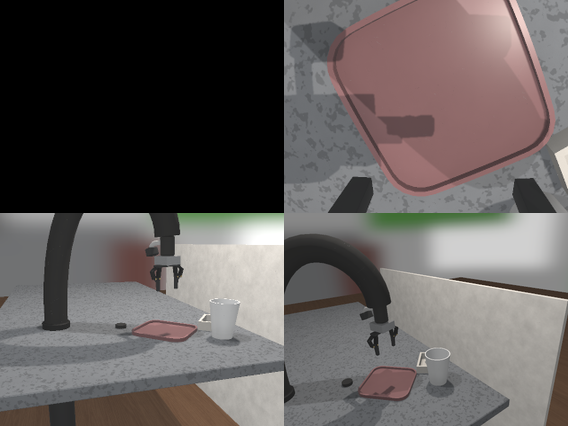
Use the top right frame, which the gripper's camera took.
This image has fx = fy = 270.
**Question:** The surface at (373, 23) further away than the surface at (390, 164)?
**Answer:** Nope.

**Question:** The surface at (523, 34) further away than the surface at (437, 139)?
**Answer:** Nope.

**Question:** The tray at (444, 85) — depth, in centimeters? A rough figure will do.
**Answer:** 24 centimetres.

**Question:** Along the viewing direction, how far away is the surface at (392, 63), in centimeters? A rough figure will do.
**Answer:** 23 centimetres.

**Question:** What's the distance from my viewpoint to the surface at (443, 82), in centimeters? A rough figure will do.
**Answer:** 23 centimetres.

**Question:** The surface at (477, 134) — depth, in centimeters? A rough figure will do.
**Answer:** 25 centimetres.

